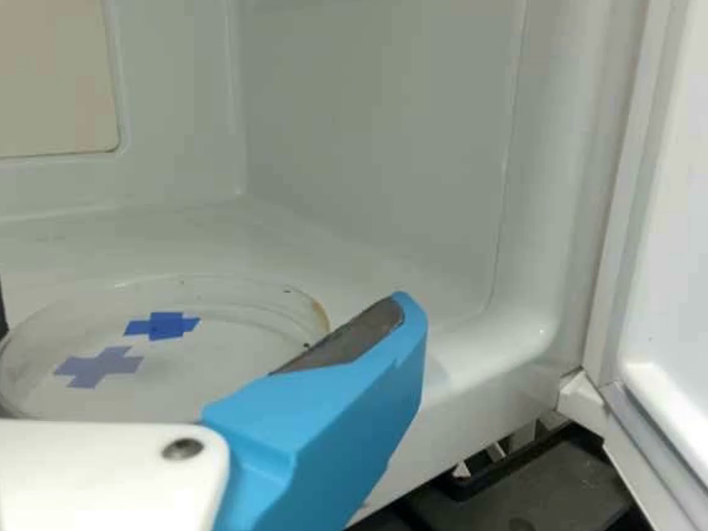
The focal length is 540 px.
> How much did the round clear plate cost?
I can't tell from the photo.
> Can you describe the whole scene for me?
I'm looking into a white, box-like chamber that resembles a microwave, with its door open on the right. A round clear plate sits inside on the left, with two blue crosses showing on or through it. My blue gripper finger with a dark grey pad reaches in from the bottom of the view.
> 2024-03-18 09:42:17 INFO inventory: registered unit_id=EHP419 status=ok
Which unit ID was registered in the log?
The unit ID was EHP419.
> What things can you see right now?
I can see a white chamber with an open door, a round clear plate, two blue cross-shaped markings, and part of my blue and white gripper.
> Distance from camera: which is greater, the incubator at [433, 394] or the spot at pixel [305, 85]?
spot at pixel [305, 85]
